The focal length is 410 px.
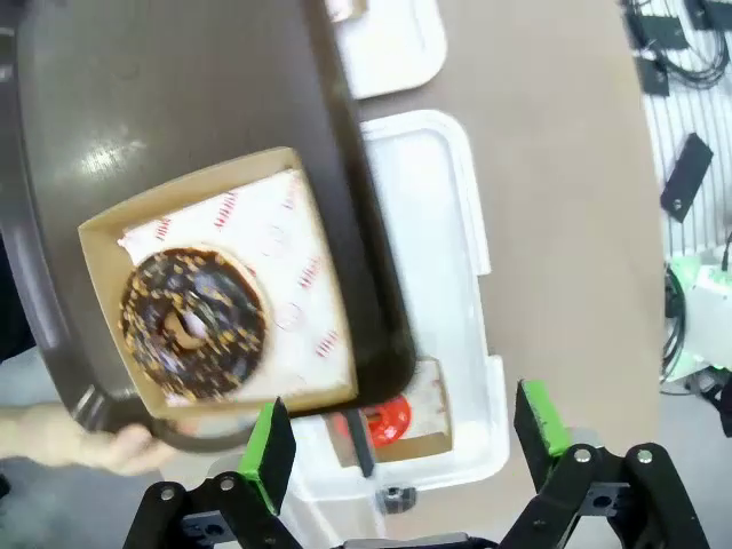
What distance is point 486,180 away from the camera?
0.426m

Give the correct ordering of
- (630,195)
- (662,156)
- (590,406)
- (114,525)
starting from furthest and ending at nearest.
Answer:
(114,525)
(662,156)
(590,406)
(630,195)

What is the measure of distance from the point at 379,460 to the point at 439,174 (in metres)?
0.343

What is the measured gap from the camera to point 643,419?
19.20 inches

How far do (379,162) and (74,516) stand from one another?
2.879 m

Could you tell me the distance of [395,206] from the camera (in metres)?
0.432

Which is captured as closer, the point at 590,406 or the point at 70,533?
the point at 590,406

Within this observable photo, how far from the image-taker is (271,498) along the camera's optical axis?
0.104m

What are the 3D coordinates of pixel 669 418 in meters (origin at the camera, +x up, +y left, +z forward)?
(-0.513, -1.136, 1.190)

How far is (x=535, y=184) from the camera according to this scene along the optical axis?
0.424m

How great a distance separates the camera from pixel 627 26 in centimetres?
47.0

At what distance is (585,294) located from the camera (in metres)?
0.450

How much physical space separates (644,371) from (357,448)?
0.429 meters

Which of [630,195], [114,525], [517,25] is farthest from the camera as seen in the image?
[114,525]

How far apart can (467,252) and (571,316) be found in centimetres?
16.1

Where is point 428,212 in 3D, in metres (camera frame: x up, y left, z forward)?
(0.072, -0.067, 0.433)

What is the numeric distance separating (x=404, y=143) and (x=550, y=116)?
17.0 cm

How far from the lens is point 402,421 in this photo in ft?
1.540

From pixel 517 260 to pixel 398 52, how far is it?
10.29 inches

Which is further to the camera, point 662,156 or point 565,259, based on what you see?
point 662,156

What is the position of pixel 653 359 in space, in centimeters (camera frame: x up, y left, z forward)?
(-10.8, -39.5, 46.5)

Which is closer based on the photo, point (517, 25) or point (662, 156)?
point (517, 25)

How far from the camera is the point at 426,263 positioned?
17.61 inches
